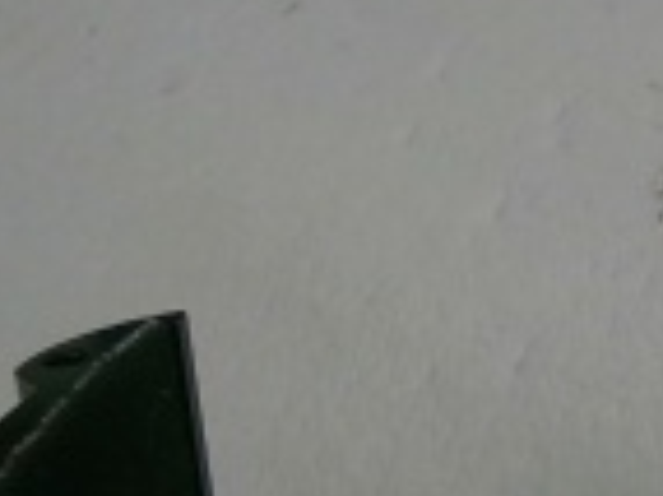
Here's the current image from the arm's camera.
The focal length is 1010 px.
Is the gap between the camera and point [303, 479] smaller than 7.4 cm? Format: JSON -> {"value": false}
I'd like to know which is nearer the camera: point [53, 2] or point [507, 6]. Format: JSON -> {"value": "point [507, 6]"}
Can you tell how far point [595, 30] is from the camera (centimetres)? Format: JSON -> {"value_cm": 20.3}
